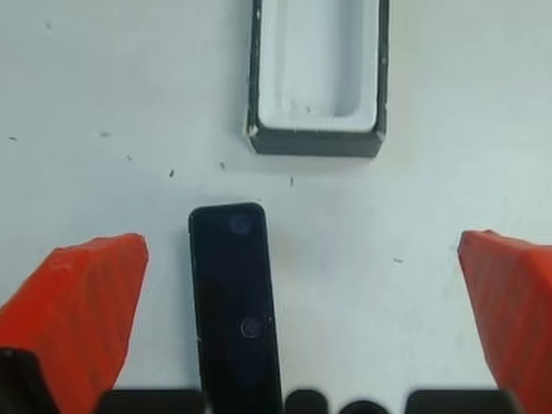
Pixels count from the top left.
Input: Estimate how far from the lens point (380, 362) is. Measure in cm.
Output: Seen from the camera, point (380, 362) lies at a depth of 16.0 centimeters.
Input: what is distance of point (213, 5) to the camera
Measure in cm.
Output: In camera coordinates, point (213, 5) has a depth of 19.7 centimeters.
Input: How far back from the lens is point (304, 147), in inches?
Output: Point (304, 147) appears at a camera distance of 6.8 inches.
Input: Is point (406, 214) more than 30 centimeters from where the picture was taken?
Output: No.
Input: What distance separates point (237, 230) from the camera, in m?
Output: In this image, the depth of point (237, 230) is roughly 0.157 meters.
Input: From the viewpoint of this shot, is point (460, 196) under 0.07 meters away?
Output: No.
